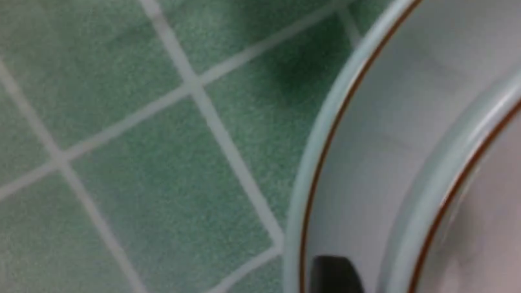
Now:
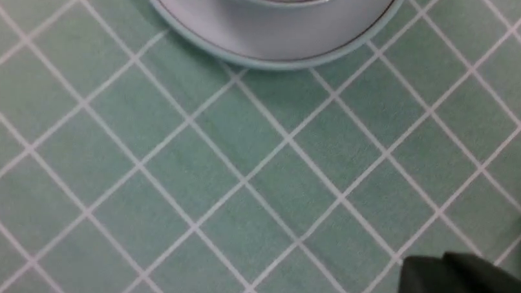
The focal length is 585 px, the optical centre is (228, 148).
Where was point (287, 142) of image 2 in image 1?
out of view
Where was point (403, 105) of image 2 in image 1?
out of view
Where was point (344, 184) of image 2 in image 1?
out of view
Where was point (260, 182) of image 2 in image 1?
out of view
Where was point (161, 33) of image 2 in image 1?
out of view
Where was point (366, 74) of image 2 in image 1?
out of view
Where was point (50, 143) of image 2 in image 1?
out of view
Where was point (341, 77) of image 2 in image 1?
out of view
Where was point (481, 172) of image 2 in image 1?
out of view
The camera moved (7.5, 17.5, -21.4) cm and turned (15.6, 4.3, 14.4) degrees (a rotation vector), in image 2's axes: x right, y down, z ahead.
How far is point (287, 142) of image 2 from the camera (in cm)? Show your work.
Match in image 1: out of view, so can't triangulate
Depth by eye ≈ 35.6 cm
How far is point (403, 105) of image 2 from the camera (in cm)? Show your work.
Match in image 1: out of view, so can't triangulate
Depth by eye ≈ 36.9 cm
